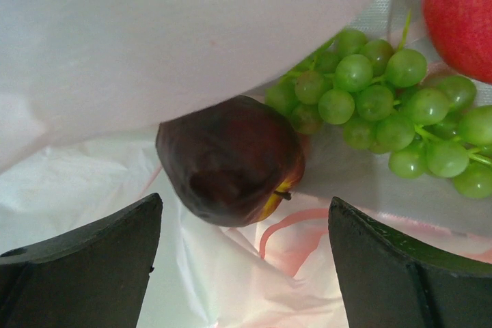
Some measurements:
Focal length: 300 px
What are the coordinates, in m, of the dark plum in a camera-centered frame with axes x right, y down, z forward?
-0.016, -0.002, 0.145
I'm trying to figure out where the red apple is compared to the tips of the gripper fingers. Can you give me x, y, z in m? The axes follow the camera: x right, y down, z forward.
0.097, -0.068, -0.036
